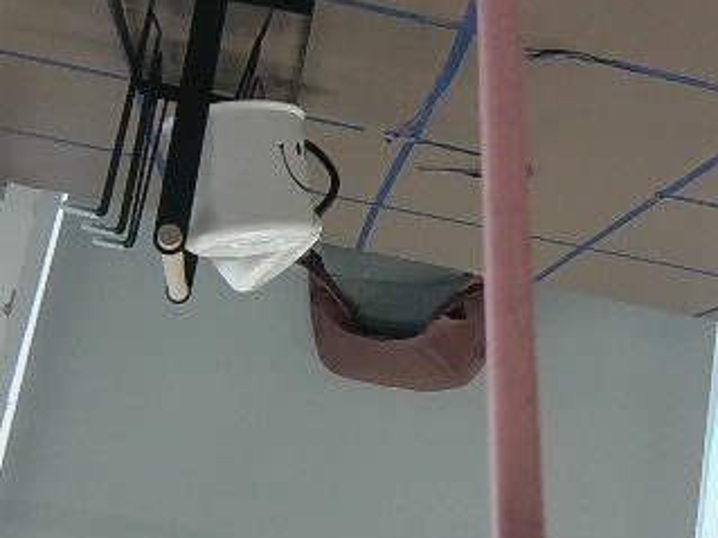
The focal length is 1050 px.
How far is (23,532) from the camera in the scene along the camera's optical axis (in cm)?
239.4

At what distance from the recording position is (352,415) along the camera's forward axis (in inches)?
99.11

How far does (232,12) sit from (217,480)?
1879 mm

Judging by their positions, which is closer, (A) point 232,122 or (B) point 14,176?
(A) point 232,122

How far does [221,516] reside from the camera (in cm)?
244.5

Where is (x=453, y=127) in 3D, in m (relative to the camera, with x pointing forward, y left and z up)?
(0.869, -0.079, 0.118)

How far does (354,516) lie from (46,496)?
2.293 ft

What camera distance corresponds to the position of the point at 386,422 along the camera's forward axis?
2522mm

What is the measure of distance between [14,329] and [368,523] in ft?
3.048

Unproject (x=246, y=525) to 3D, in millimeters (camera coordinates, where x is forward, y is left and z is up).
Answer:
(2446, 260, -595)

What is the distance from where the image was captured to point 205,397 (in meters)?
2.488

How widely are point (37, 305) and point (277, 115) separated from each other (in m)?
1.929

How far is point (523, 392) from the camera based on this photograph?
14.8 centimetres

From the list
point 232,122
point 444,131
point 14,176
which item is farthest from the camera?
point 14,176

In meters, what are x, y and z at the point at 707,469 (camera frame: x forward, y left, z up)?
(2.570, -0.876, -0.504)

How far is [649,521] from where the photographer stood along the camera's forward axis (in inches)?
100.84

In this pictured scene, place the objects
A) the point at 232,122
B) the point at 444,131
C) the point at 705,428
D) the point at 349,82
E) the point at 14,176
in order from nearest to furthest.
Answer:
the point at 232,122
the point at 349,82
the point at 444,131
the point at 14,176
the point at 705,428

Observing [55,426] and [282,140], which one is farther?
[55,426]

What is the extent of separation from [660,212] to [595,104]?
0.842 feet

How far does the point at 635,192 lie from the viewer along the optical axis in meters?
0.946

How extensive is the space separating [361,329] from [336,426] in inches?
9.40

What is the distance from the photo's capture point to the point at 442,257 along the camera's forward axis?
1.333m

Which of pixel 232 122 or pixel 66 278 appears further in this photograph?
pixel 66 278
